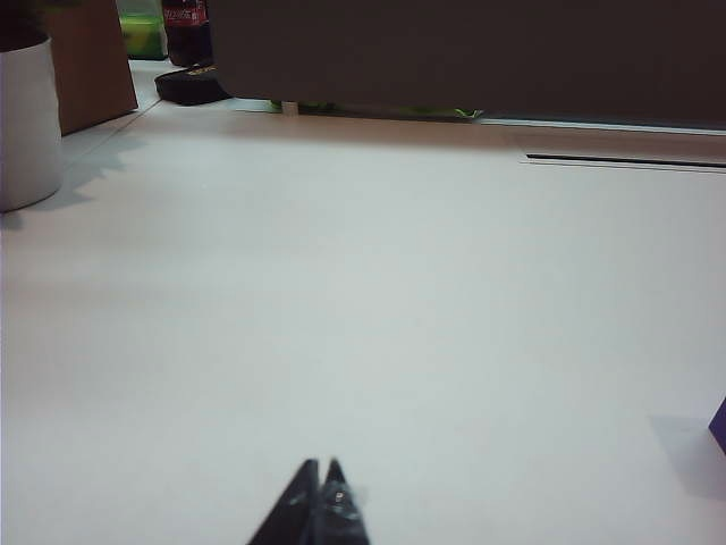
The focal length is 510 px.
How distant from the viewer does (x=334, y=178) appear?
0.582 m

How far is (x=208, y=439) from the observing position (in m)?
0.277

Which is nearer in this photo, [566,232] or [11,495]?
[11,495]

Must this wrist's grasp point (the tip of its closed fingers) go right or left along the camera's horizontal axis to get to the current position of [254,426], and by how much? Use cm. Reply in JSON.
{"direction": "left", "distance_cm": 5.6}

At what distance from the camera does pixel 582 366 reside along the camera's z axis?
1.104 feet

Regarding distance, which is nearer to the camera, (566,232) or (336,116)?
(566,232)

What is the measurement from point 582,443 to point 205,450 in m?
0.203

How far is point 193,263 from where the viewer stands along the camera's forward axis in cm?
42.2

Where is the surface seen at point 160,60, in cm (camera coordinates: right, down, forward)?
(-41.6, -41.8, 101.6)

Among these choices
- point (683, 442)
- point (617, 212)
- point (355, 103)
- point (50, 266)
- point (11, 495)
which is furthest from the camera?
point (355, 103)

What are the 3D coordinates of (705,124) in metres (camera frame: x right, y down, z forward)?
(0.498, -0.224, 0.775)

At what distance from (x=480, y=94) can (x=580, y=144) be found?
15.6cm

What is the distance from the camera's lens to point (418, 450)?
27.6cm

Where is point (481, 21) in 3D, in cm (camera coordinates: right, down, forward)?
(14.2, -33.1, 67.7)

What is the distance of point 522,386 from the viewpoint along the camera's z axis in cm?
31.9

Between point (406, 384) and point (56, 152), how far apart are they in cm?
42.6

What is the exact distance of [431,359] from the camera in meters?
0.337

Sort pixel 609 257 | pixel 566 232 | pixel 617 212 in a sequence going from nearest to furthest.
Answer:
pixel 609 257, pixel 566 232, pixel 617 212

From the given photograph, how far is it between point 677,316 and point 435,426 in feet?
0.731

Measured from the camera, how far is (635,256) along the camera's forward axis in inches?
18.16

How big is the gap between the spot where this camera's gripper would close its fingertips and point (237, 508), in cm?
17.5

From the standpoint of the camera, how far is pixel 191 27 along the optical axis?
913 mm

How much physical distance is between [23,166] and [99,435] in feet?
1.063

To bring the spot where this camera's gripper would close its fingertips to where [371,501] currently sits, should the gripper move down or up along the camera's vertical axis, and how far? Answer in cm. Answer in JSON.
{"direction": "down", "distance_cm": 7.2}

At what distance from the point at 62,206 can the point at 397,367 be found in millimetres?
378

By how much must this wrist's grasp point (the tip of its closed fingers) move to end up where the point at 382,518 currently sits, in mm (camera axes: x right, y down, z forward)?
(14, 77, 148)
